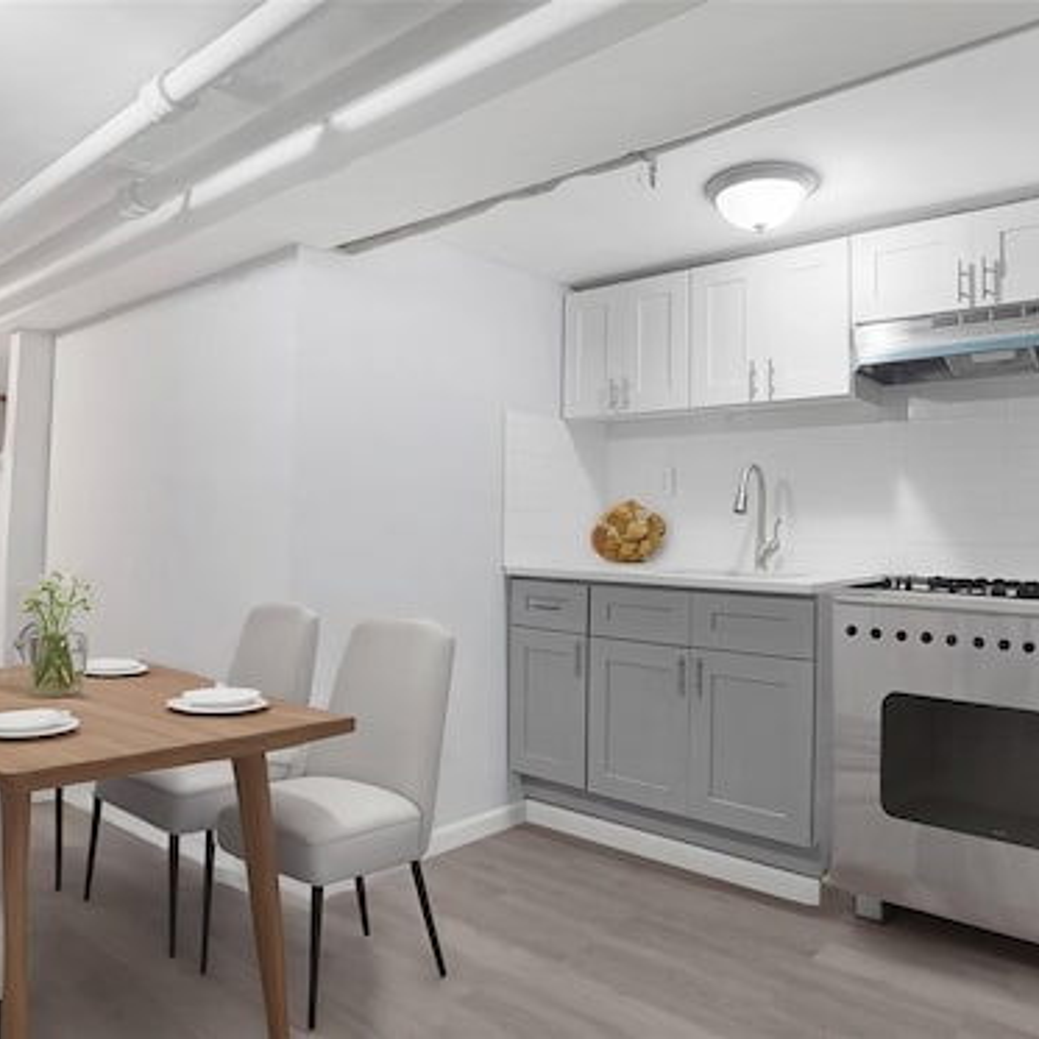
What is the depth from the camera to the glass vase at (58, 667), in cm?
239.1
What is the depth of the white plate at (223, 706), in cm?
220.7
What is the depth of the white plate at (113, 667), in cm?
273.4
